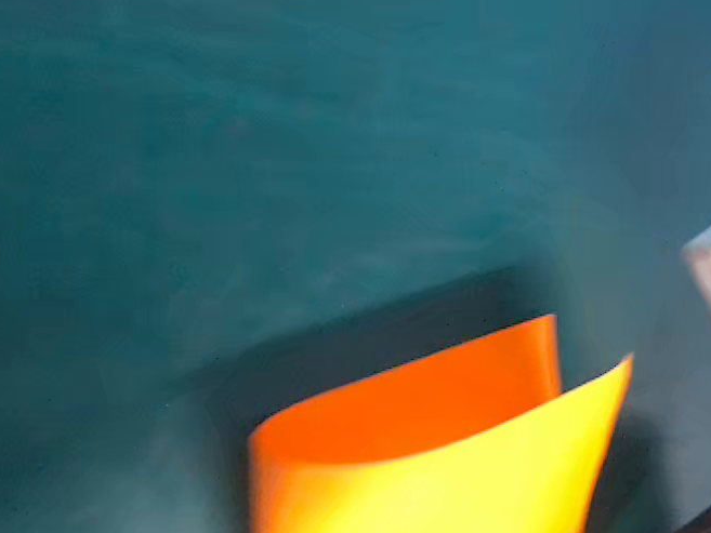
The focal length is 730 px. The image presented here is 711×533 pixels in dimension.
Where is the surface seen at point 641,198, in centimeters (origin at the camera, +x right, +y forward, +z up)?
(9.0, 21.6, 1.9)

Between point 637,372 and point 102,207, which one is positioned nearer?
point 102,207

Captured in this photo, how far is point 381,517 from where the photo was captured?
0.483ft

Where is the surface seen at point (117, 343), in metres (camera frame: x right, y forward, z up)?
(-0.041, 0.141, -0.014)

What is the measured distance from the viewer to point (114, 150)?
0.143 meters

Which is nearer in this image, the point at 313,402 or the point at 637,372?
the point at 313,402

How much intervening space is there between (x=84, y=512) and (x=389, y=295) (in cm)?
7.2

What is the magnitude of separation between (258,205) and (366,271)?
27 millimetres

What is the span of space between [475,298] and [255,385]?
60 millimetres

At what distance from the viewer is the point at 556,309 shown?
0.196m

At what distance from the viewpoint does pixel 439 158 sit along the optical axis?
7.03 inches

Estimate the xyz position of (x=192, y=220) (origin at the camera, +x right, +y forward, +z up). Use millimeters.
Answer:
(-29, 149, 7)

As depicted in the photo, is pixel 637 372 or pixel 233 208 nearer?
pixel 233 208

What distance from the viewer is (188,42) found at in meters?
0.151

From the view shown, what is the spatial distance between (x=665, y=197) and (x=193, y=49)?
14.9 cm

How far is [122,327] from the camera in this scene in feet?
0.465

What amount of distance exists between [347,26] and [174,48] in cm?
3.8

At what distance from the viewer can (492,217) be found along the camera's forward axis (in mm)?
186

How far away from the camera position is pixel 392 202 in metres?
0.171

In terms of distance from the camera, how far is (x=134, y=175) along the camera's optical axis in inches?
5.69

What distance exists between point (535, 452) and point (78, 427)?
0.094 m
